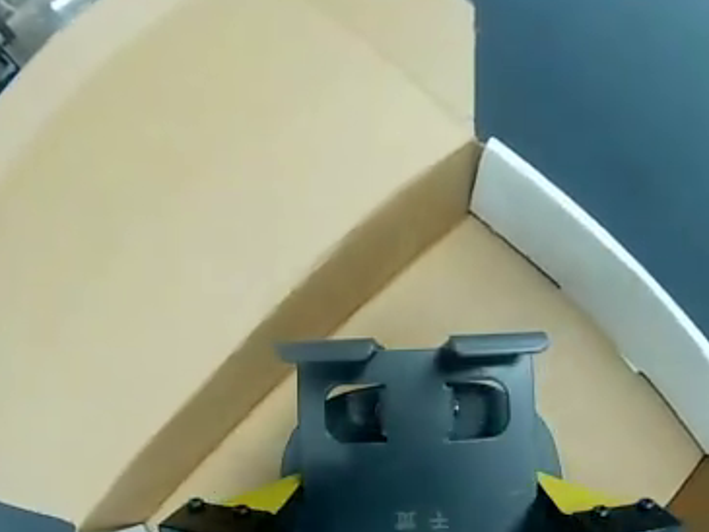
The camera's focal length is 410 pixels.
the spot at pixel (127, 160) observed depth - 12.3 cm
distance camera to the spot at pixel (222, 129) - 12.4 cm
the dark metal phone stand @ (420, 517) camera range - 8.7 cm
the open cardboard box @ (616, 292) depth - 11.7 cm
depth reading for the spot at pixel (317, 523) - 9.1 cm
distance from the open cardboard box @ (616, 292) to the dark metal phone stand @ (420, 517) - 9.6 cm
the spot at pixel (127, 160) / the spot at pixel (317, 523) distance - 12.8 cm
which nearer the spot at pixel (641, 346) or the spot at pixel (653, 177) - The spot at pixel (641, 346)
